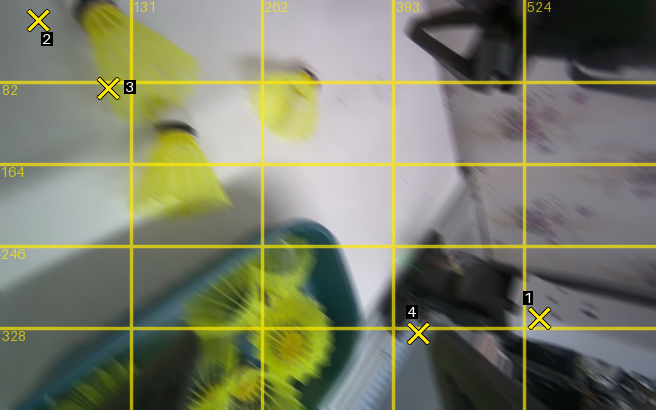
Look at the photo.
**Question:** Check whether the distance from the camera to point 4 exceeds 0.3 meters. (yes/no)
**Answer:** Yes

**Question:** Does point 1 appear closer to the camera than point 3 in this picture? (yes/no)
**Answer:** No

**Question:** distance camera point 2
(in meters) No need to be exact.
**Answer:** Approximately 0.14 meters

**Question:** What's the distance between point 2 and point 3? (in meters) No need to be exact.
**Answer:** Approximately 0.05 meters

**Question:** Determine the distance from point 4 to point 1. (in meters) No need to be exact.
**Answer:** Approximately 0.21 meters

